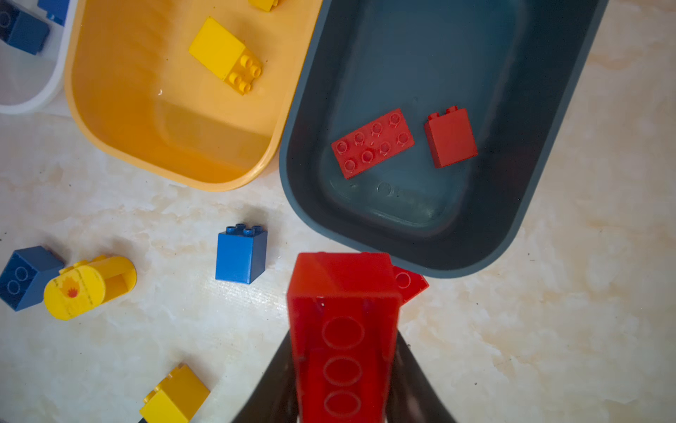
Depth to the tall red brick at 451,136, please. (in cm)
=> 19.6 cm
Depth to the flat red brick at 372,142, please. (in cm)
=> 19.7 cm
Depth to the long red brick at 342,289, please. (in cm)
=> 6.3 cm
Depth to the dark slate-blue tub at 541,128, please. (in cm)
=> 15.2 cm
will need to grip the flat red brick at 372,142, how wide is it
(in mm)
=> 32 mm
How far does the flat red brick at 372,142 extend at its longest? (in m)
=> 0.063 m
